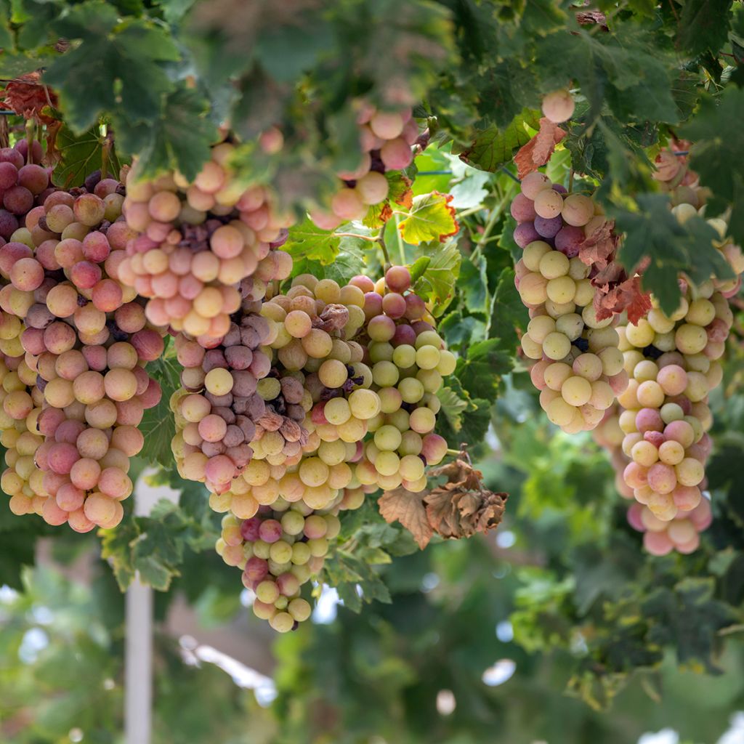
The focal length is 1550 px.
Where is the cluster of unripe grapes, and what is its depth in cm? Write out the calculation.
Position in the image: (308, 421)
Edges: (234, 564), (394, 267)
Apparent size = √((394 − 234)² + (564 − 267)²) = 337 px
Real size ≈ 25.2 cm
Distance = focal length × real size / apparent size = 1550 × 25.2 / 337 = 115.9 cm
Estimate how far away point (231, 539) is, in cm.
121.1
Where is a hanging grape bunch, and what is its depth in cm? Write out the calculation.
Position in the image: (564, 305)
Edges: (543, 174), (585, 430)
Apparent size = √((585 − 543)² + (430 − 174)²) = 259 px
Real size ≈ 19.3 cm
Distance = focal length × real size / apparent size = 1550 × 19.3 / 259 = 115.5 cm
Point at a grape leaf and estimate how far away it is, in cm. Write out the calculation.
Position in the image: (111, 65)
Edges: (51, 64), (176, 59)
Apparent size = √((176 − 51)² + (64 − 59)²) = 125 px
Real size ≈ 7.9 cm
Distance = focal length × real size / apparent size = 1550 × 7.9 / 125 = 98.0 cm
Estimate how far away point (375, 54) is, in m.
0.899
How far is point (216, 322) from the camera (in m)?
0.995
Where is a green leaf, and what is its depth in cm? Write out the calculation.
Position in the image: (612, 72)
Edges: (539, 45), (673, 100)
Apparent size = √((673 − 539)² + (100 − 45)²) = 145 px
Real size ≈ 10.1 cm
Distance = focal length × real size / apparent size = 1550 × 10.1 / 145 = 108.0 cm
